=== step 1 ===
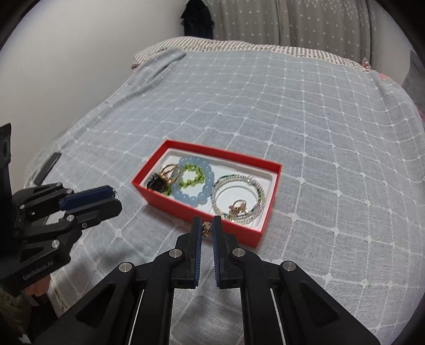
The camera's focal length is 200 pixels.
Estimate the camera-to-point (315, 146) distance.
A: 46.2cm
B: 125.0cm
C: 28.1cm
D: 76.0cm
C
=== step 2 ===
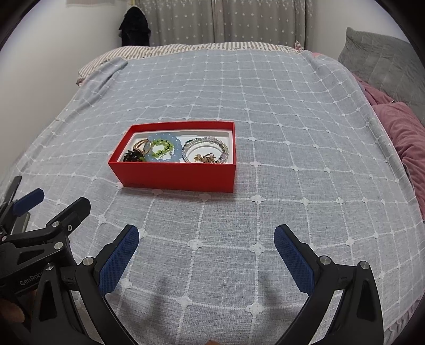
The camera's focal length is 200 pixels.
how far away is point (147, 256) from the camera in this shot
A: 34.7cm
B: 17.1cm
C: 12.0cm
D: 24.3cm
B
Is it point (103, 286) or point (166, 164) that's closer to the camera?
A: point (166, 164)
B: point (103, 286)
B
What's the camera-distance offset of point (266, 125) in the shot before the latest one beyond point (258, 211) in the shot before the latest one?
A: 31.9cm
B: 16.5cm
B
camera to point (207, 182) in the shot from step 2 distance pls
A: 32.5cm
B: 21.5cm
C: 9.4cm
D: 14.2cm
B
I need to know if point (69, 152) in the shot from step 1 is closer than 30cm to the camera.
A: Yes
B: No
B
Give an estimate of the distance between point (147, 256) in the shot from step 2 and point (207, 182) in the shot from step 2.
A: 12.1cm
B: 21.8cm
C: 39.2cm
A
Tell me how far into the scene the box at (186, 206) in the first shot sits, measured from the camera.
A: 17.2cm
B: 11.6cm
A
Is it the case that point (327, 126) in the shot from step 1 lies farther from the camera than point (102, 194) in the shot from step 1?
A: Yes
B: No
A
